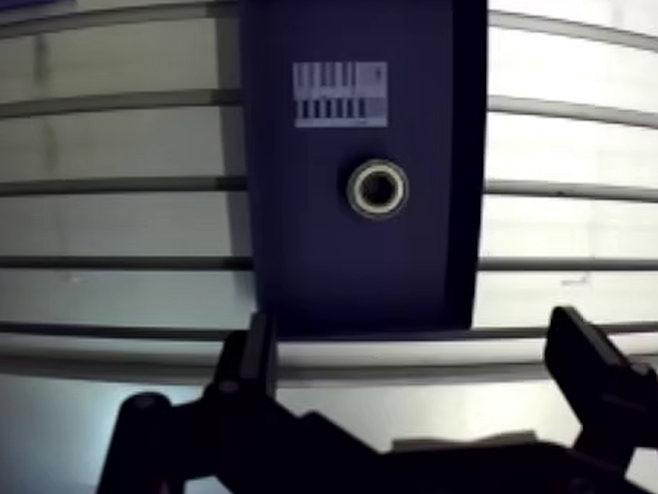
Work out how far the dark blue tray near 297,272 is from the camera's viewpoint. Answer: 0.334 m
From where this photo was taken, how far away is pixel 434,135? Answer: 0.308 m
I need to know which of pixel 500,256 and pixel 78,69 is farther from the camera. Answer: pixel 500,256
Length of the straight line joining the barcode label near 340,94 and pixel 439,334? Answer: 0.151 m
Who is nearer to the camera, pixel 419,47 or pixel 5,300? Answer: pixel 419,47
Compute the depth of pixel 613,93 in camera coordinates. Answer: 0.308 m
